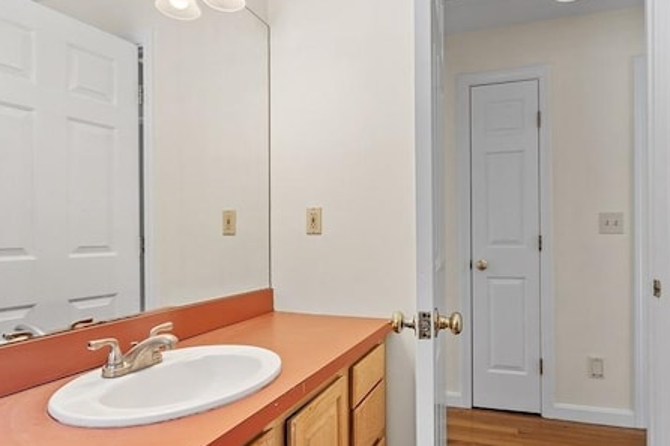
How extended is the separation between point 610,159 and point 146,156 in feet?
7.38

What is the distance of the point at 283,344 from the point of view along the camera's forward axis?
1320mm

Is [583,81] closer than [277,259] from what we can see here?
No

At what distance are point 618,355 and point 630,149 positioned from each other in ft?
3.73

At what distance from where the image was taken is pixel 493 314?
248 cm

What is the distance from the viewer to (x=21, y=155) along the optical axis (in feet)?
3.39

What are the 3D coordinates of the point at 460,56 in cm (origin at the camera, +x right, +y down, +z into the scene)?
(79, -104, 260)

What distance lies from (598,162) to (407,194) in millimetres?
1341

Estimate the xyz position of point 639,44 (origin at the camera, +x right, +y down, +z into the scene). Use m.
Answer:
(1.66, -0.98, 2.14)

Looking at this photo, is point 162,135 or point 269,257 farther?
point 269,257

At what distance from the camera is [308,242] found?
6.01ft

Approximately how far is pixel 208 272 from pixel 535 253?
5.93ft

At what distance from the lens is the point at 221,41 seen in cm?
167

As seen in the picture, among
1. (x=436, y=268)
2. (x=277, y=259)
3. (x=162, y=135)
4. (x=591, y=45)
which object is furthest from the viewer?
(x=591, y=45)

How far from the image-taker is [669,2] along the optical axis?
1.24 m

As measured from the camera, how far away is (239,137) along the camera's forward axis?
1740mm

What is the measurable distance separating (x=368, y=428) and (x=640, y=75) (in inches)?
88.6

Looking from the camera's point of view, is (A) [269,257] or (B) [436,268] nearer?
(B) [436,268]

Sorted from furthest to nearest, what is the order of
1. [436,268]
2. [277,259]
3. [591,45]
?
[591,45] > [277,259] > [436,268]

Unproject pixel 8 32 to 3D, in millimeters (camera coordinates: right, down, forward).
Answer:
(-678, -402, 1009)

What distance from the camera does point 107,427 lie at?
78 centimetres

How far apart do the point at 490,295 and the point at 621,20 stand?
171 centimetres

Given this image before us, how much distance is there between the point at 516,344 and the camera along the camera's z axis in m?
2.41
